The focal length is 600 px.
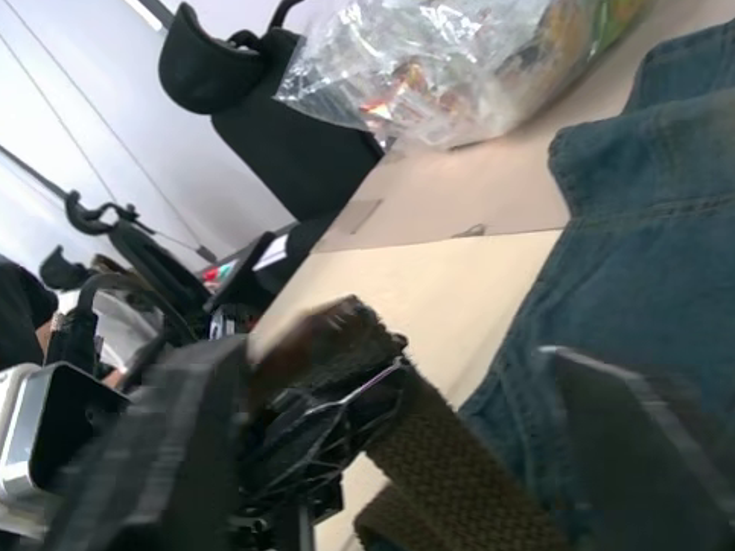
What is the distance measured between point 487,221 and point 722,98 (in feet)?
0.637

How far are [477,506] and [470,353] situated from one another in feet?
0.622

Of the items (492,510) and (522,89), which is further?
(522,89)

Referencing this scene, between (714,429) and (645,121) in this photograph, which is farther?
(645,121)

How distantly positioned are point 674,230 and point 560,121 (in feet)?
0.743

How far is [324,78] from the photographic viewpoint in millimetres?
670

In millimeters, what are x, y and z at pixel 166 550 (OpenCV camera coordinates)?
(-23, 31, 66)

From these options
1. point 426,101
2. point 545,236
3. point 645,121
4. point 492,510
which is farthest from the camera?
point 426,101

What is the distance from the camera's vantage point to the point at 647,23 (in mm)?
496

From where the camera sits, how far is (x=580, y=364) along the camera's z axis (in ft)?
0.329

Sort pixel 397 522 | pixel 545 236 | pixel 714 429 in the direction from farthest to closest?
pixel 545 236 → pixel 397 522 → pixel 714 429

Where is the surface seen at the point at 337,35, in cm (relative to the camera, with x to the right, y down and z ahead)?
(-3.1, -24.5, 61.2)

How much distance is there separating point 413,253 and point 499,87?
16.5 cm

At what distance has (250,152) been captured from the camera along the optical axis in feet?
3.540

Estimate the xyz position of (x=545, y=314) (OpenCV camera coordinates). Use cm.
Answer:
(10.3, 2.3, 34.6)

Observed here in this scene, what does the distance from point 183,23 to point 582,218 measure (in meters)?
0.744

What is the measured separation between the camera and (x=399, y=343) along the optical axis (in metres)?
0.177

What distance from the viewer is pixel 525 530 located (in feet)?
0.657

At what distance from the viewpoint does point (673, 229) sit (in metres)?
0.307

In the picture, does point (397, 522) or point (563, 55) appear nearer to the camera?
point (397, 522)

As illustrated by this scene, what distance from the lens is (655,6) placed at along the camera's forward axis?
1.640ft

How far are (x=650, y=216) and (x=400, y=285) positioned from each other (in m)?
0.236

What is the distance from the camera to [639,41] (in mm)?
486
